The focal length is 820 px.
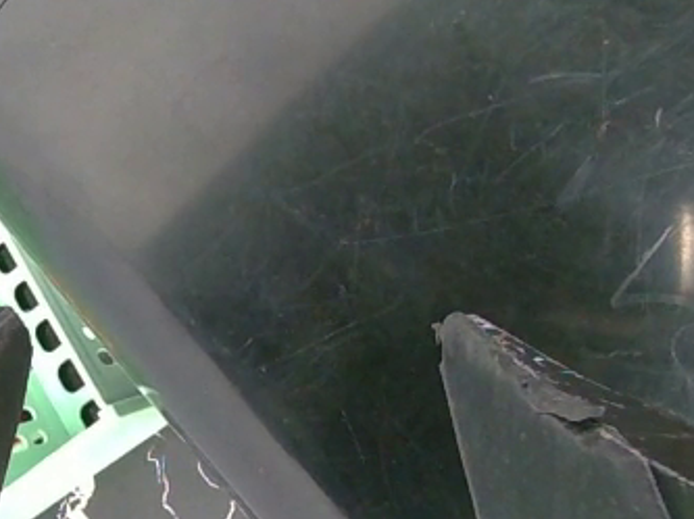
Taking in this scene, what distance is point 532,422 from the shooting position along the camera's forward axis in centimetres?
11.0

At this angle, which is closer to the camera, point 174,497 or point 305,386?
point 305,386

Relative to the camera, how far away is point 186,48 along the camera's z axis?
0.174 m

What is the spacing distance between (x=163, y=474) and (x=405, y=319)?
0.255 metres

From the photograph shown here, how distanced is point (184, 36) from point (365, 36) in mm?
41

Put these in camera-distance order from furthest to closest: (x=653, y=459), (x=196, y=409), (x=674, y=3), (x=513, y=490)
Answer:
(x=196, y=409) → (x=674, y=3) → (x=513, y=490) → (x=653, y=459)

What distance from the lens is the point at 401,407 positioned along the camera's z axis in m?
0.163

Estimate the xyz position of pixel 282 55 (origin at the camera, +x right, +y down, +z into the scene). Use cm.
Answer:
(-1.4, -4.3, 16.8)

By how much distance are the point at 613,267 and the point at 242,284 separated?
2.84 inches

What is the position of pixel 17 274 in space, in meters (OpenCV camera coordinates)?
(-0.166, 0.008, 0.396)

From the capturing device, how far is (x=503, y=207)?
15.7 cm

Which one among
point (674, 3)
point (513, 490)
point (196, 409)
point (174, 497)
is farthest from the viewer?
point (174, 497)

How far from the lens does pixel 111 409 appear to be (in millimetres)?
290

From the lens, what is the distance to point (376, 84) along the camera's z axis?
16.3 cm

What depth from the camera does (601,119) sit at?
15.3 centimetres

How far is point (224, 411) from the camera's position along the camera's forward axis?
0.173m

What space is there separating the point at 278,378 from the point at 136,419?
0.581 ft

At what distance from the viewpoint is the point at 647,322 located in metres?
0.151

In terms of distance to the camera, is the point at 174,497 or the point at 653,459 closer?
the point at 653,459

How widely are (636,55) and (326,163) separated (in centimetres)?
6.1

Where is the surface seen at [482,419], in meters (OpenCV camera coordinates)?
(0.021, 0.025, 0.132)

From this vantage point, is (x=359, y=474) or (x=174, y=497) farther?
(x=174, y=497)
